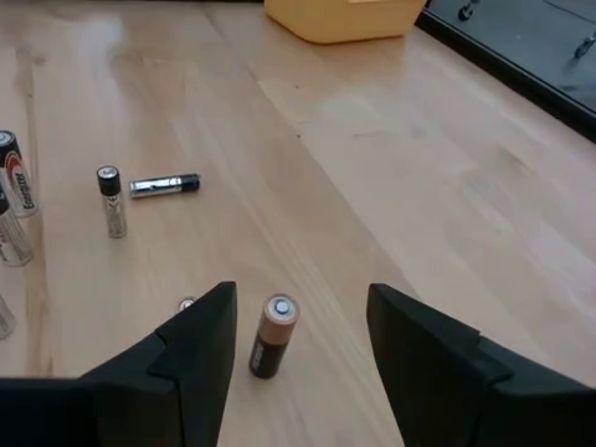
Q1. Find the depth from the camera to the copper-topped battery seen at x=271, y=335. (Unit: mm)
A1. 155

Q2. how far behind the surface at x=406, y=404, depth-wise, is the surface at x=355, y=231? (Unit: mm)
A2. 177

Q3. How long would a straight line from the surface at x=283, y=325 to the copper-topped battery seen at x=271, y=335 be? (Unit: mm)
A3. 9

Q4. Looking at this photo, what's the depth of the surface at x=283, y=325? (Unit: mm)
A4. 149

